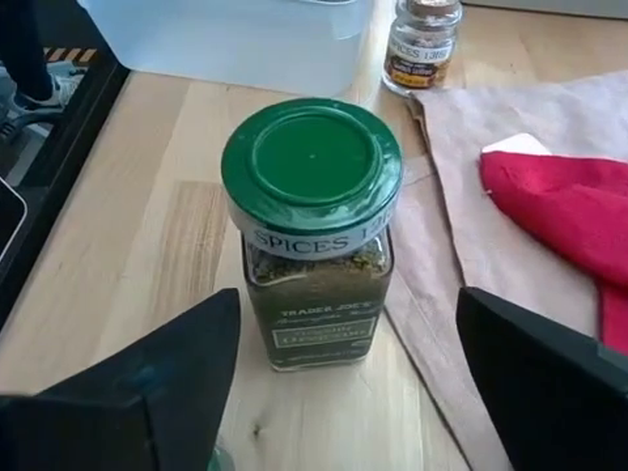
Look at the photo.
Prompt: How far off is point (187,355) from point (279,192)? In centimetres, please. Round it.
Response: ~4 centimeters

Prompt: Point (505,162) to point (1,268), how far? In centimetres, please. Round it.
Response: ~26 centimeters

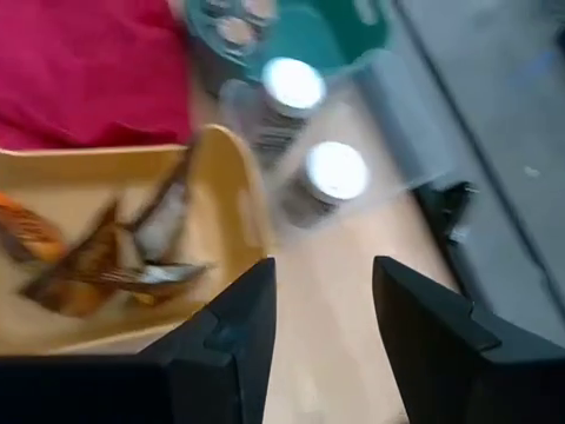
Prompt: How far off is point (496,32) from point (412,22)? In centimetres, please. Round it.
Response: ~63 centimeters

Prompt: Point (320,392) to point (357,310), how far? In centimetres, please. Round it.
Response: ~8 centimeters

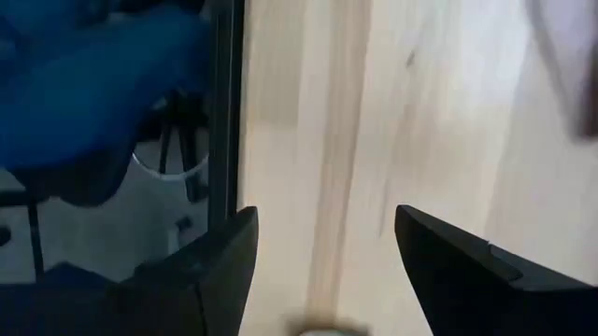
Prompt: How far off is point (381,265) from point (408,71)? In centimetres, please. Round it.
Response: ~14 centimeters

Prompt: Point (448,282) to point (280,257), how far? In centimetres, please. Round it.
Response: ~20 centimeters

